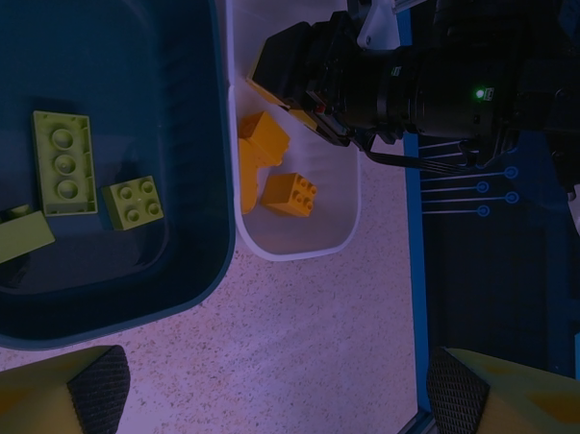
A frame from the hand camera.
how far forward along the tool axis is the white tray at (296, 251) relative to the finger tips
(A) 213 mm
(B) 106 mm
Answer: (A) 213 mm
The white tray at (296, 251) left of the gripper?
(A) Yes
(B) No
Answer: (B) No
